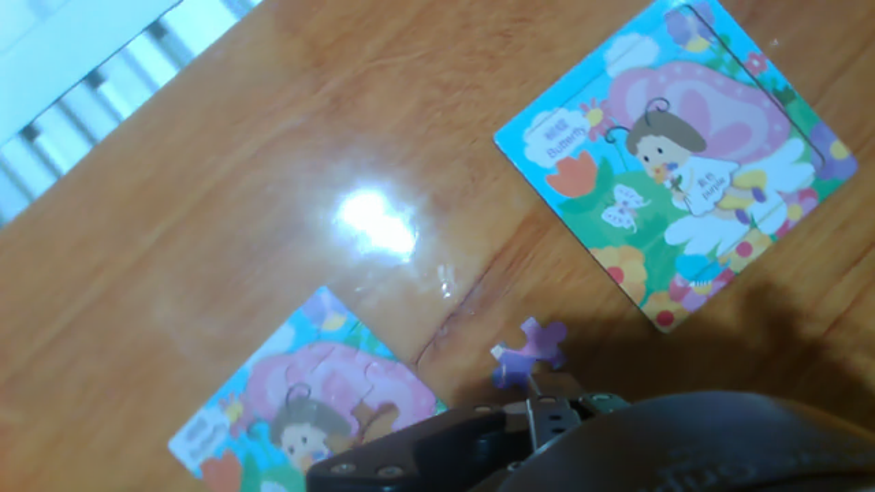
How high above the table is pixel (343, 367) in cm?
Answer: 0.0 cm
